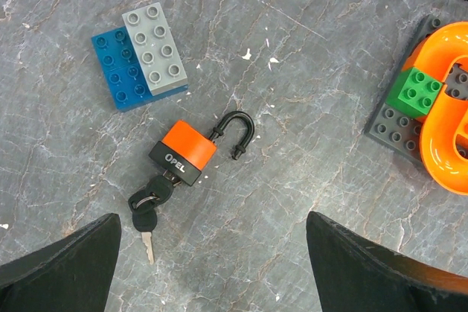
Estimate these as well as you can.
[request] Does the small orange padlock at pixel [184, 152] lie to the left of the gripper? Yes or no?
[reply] yes
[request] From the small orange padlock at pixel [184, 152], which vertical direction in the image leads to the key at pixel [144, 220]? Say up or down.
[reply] down
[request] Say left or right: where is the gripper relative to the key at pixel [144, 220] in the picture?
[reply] right
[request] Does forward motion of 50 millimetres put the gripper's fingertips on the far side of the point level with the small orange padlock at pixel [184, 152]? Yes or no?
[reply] no
